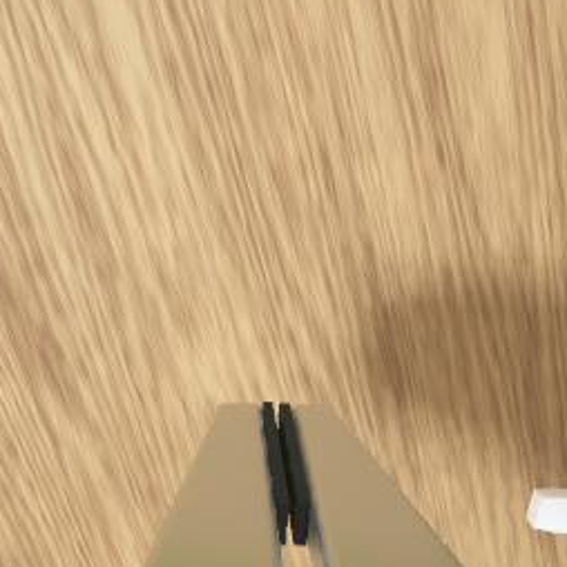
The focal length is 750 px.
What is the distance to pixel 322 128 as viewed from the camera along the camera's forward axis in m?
0.217

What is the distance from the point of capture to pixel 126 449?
0.242 metres

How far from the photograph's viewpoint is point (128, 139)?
8.39 inches

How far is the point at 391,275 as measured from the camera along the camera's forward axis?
0.759 feet

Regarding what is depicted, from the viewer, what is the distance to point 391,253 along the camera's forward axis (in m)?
0.229

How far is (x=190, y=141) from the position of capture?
21.5 centimetres

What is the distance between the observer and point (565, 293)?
0.237 metres
